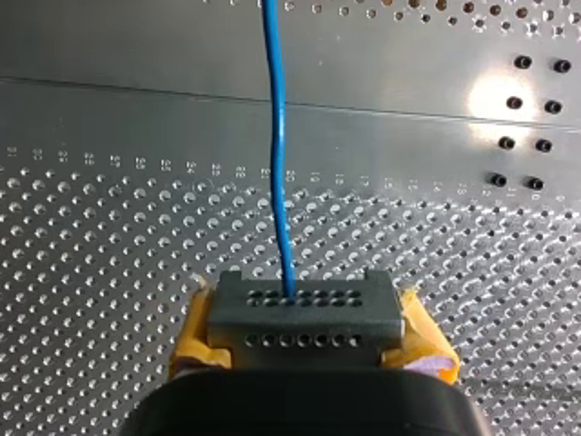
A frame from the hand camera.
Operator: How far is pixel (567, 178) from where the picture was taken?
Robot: 0.441 meters
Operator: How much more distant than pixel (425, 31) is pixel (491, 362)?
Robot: 0.078 meters
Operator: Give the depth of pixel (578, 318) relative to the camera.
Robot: 0.478 meters
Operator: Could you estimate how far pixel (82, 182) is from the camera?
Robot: 0.443 meters
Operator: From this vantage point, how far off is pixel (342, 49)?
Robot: 0.414 meters
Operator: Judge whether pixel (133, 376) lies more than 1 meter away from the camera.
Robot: nope
